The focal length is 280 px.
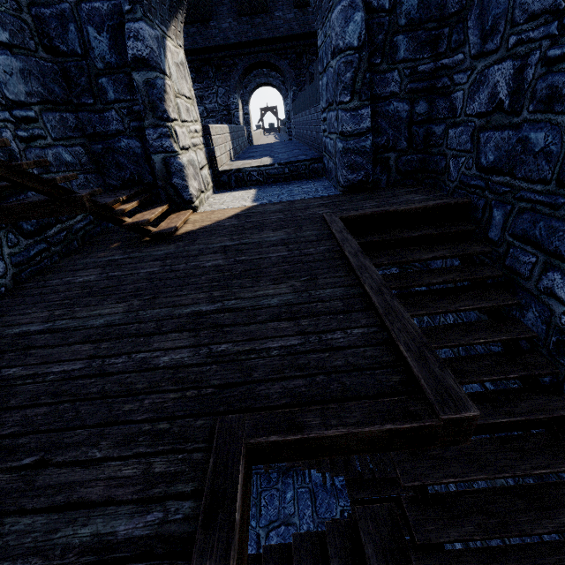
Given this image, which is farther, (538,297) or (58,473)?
(538,297)

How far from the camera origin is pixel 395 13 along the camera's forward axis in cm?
421

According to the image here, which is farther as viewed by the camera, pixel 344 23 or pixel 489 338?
pixel 344 23

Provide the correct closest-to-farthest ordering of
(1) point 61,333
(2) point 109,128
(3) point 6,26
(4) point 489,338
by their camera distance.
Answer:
(1) point 61,333, (4) point 489,338, (3) point 6,26, (2) point 109,128

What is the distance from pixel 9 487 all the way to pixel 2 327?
1.87m

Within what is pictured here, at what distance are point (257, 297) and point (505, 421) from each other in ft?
8.51

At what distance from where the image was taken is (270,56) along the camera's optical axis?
13773mm

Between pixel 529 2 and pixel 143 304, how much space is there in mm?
4908

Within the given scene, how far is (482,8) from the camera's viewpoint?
352 cm

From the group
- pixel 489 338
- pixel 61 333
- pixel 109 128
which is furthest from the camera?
pixel 109 128

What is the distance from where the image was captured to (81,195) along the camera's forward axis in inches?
121

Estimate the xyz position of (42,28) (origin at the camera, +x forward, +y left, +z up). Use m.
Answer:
(4.08, 3.46, 3.66)

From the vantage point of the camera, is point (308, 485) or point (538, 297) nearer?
point (538, 297)

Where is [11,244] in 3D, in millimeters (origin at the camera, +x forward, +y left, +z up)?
(3357, 3216, 456)

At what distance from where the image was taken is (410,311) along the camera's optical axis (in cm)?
329

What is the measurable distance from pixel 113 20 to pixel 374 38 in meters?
3.91

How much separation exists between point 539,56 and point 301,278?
3318 millimetres

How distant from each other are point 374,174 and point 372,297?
157 inches

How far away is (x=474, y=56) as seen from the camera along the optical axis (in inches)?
147

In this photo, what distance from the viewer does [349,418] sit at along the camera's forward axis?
1336mm

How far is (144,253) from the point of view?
3.77 meters

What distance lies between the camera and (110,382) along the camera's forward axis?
177 centimetres

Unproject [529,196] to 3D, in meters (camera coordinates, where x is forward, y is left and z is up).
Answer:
(3.17, -2.77, 0.97)
